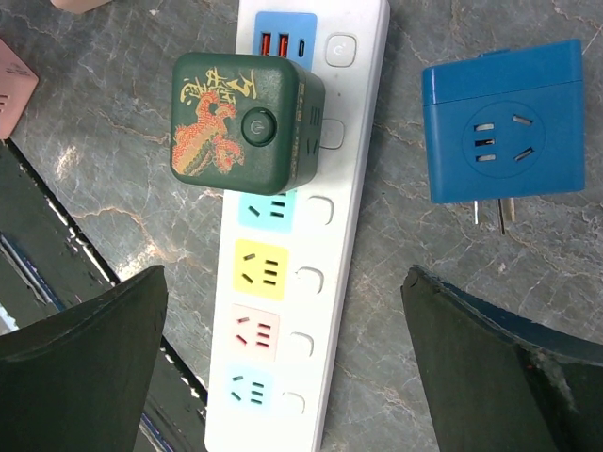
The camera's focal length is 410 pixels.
Question: Hey, which is nearer the camera, the surface at [255, 59] or the surface at [39, 117]? Use a full sentence.
Answer: Between the surface at [255, 59] and the surface at [39, 117], the one more in the foreground is the surface at [255, 59].

Question: Hey, which is nearer the camera, the surface at [64, 60] or the surface at [484, 337]? Use a full sentence.
Answer: Between the surface at [64, 60] and the surface at [484, 337], the one more in the foreground is the surface at [484, 337].

Question: Hey, which is nearer the camera, the surface at [122, 262] or the surface at [139, 33]? Use a full sentence.
Answer: Between the surface at [122, 262] and the surface at [139, 33], the one more in the foreground is the surface at [139, 33].

Question: In this photo, does the surface at [108, 64] lie less than 27 inches from the point the shot was taken from?
Answer: Yes.

Question: How far is the surface at [484, 337] from the surface at [122, 262] (inches)? Use a full sentence.
Answer: Taking depth into account, the surface at [484, 337] and the surface at [122, 262] are 11.2 inches apart.

Question: How far is it from the surface at [39, 117] over to the surface at [64, 60] (inches)? Use a full sentence.
Answer: The surface at [39, 117] and the surface at [64, 60] are 2.0 inches apart.

Question: distance the surface at [139, 33] and the surface at [255, 59]
In inches, please. Use a full sentence.
Answer: The actual distance between the surface at [139, 33] and the surface at [255, 59] is close to 6.0 inches.

